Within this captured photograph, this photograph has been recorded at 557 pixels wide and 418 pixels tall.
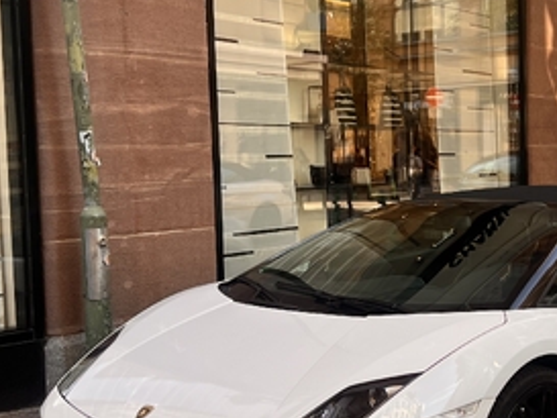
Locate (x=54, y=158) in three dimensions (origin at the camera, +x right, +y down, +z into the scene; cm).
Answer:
(-126, -29, 580)

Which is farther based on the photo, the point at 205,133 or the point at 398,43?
the point at 398,43

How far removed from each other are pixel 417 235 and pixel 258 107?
3.75 m

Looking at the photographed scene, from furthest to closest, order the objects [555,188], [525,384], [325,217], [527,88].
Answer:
1. [527,88]
2. [325,217]
3. [555,188]
4. [525,384]

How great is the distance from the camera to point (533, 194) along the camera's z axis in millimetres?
4430

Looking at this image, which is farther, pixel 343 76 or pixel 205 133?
pixel 343 76

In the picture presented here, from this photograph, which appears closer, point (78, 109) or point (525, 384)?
point (525, 384)

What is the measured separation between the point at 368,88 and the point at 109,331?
4.79 m

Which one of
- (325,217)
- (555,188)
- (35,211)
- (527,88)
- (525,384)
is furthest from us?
(527,88)

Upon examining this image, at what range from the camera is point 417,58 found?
33.0 feet

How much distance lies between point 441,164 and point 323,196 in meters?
2.05

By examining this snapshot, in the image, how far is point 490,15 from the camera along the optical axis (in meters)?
10.6

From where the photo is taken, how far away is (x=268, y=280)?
4.25m

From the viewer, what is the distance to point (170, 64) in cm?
634

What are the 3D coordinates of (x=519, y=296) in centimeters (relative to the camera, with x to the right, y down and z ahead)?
(87, 32, 345)

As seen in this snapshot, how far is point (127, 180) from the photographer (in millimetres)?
6095

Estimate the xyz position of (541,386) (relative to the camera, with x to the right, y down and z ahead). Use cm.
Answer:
(88, 60, 319)

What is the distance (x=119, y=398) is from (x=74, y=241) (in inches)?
105

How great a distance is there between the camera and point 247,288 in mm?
4194

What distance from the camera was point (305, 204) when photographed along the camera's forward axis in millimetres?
8273

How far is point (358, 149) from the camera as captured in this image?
916cm

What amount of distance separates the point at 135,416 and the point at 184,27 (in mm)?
3745

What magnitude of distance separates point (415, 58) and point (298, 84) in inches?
83.5
